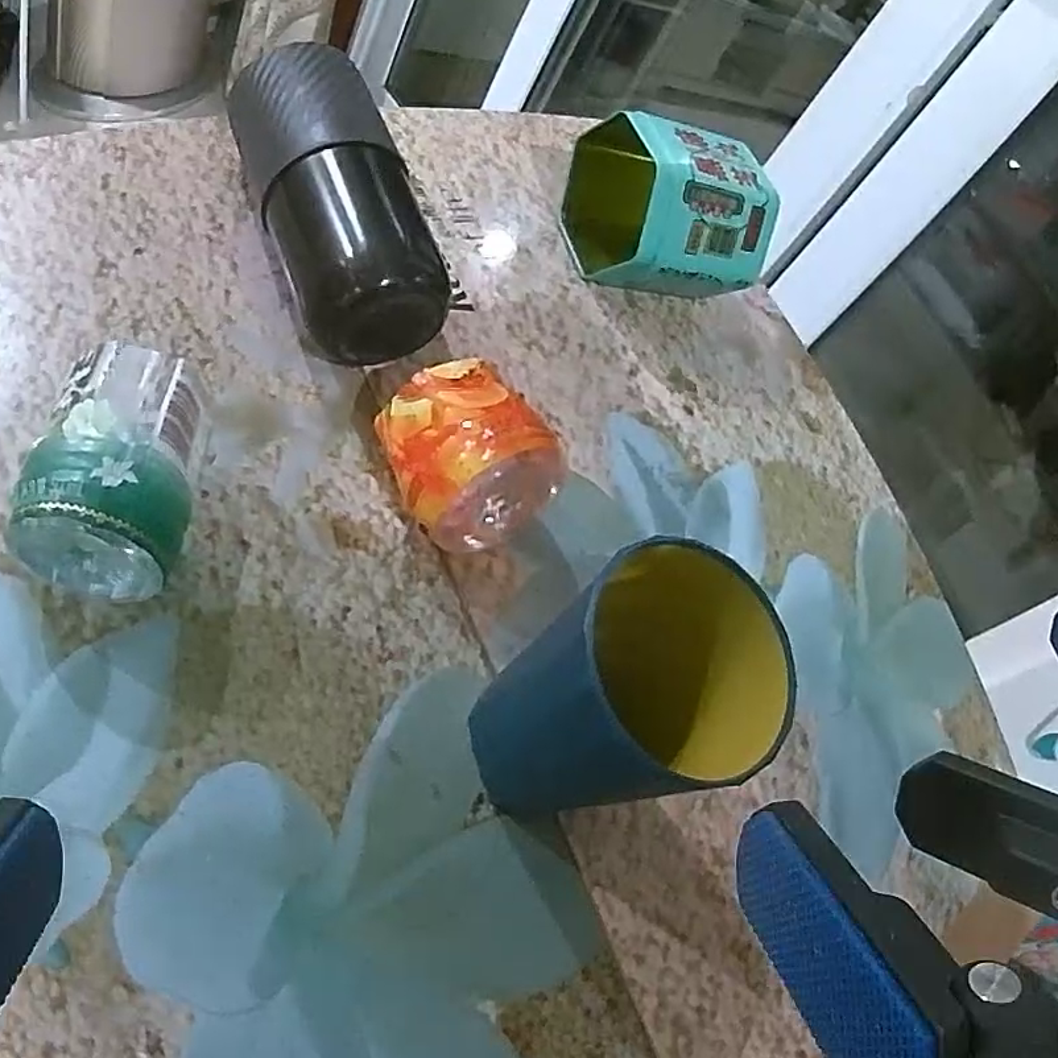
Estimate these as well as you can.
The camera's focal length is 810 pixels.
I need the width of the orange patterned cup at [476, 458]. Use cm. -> Close to 7.4 cm.
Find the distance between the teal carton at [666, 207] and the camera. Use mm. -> Around 380 mm.
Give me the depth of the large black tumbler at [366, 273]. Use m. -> Maybe 0.319 m.
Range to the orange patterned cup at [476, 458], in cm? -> Its depth is about 29.6 cm.
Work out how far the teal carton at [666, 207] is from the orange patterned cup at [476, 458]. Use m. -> 0.204 m or so.
